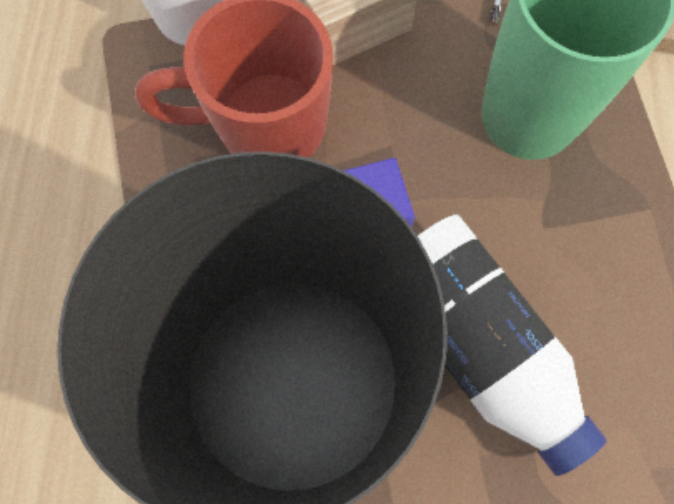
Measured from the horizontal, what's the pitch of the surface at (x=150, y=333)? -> 89 degrees
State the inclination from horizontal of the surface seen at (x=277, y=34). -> 86 degrees
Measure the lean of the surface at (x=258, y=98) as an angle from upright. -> 90 degrees
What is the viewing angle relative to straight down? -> 17 degrees
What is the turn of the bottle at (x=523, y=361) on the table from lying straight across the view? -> 55 degrees
